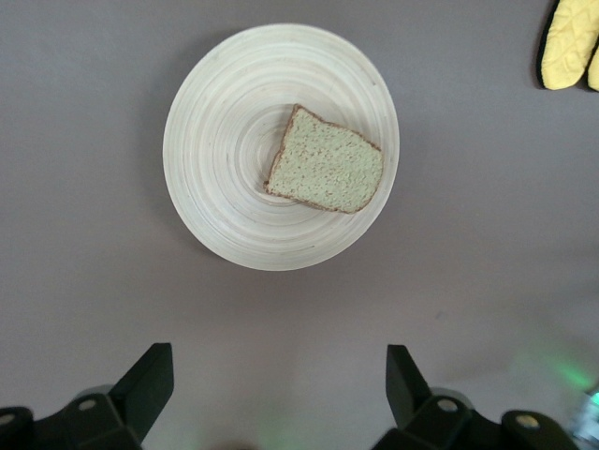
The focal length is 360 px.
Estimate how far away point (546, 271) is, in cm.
74.3
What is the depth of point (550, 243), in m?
0.718
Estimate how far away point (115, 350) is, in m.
0.508
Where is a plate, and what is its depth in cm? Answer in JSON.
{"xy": [234, 102], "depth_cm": 43.0}
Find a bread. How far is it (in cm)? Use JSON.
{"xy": [328, 168], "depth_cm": 47.9}
